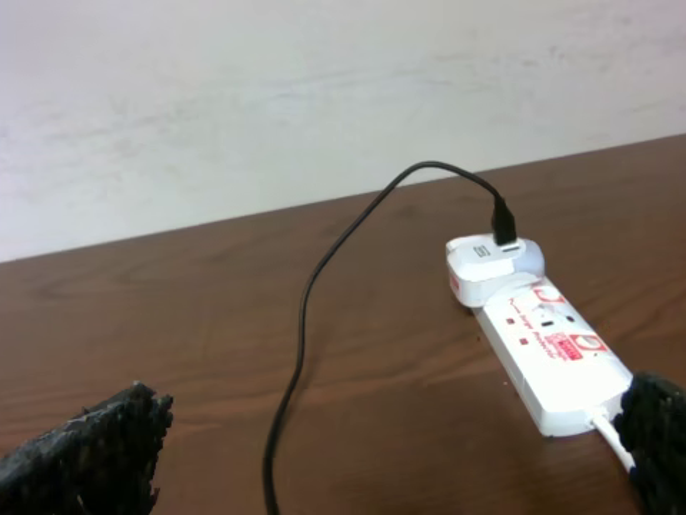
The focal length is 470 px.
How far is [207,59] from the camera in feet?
1.760

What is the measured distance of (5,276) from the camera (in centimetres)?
60.1

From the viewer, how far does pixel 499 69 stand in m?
0.564

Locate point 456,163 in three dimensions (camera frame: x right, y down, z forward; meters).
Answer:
(0.155, -0.127, 0.619)

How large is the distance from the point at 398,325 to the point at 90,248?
456 mm

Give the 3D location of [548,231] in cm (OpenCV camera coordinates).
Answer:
(21.2, -2.7, 46.4)

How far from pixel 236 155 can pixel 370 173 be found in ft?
0.568

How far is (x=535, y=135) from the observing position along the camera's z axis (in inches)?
23.97

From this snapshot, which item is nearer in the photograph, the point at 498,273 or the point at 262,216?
the point at 498,273

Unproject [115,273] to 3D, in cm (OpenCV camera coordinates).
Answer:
(-26.2, 1.9, 55.5)

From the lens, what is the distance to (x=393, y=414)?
0.307 meters

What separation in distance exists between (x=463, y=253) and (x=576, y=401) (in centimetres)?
13.1

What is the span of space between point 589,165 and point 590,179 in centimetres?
5.0

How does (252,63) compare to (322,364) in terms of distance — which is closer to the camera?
(322,364)

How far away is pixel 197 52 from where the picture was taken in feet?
1.745

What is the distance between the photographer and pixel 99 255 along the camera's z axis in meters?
0.605

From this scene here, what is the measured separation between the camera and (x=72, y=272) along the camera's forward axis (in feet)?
1.900

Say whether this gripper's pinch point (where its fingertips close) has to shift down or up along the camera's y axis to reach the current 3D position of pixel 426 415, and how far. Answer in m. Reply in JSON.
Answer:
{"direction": "down", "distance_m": 0.069}

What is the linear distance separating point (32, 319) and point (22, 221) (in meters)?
0.177

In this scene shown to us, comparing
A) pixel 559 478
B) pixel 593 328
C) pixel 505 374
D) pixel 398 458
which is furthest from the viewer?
pixel 593 328

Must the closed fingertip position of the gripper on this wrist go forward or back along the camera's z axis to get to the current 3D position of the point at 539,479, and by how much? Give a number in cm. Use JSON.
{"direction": "forward", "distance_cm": 15.1}

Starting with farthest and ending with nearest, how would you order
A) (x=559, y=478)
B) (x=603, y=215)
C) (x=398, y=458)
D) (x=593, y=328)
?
(x=603, y=215)
(x=593, y=328)
(x=398, y=458)
(x=559, y=478)

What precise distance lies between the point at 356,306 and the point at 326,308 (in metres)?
0.028

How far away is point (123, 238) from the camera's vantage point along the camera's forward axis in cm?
63.3

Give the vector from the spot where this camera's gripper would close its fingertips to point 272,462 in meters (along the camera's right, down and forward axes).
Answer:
(-0.051, 0.094, 0.199)

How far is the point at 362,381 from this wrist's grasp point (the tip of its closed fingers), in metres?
0.249

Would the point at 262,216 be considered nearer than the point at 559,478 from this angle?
No
